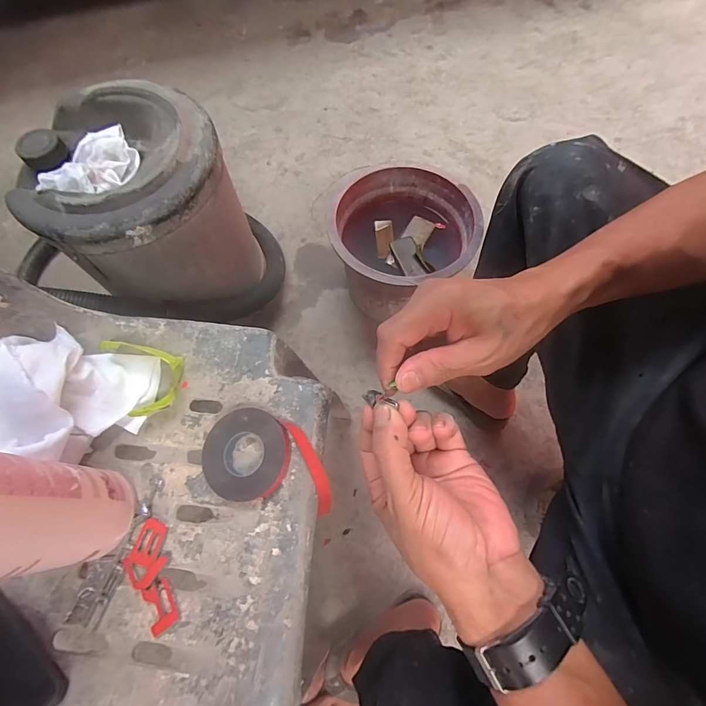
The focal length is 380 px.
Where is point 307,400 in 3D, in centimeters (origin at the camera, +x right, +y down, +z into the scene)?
(-4.4, 4.6, 37.1)

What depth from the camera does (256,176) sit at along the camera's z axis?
100.6cm

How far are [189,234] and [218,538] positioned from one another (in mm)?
411

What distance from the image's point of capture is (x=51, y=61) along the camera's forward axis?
3.805ft

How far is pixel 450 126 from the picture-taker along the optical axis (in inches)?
41.42

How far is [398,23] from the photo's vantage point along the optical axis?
4.014ft

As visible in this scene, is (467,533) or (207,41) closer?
(467,533)

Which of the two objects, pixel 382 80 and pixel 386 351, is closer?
pixel 386 351

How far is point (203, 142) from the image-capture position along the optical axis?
0.53 meters

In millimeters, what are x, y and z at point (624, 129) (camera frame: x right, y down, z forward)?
(741, -610, 1040)

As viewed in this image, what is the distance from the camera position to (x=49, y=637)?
1.043ft

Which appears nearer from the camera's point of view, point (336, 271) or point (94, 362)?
point (94, 362)

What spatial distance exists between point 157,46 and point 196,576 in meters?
1.47

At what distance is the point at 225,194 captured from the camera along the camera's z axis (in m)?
0.59

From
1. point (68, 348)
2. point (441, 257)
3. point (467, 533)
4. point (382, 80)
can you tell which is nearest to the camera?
point (467, 533)

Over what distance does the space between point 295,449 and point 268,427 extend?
0.105 ft

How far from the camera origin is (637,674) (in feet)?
0.90

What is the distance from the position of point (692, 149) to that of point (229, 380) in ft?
4.32

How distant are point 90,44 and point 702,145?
1.78m

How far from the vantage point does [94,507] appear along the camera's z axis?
0.30 metres

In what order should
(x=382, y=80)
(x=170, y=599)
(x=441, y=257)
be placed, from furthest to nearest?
(x=382, y=80)
(x=441, y=257)
(x=170, y=599)

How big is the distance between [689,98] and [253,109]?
4.028 feet

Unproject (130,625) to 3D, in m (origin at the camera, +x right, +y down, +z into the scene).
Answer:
(-0.186, 0.228, 0.319)
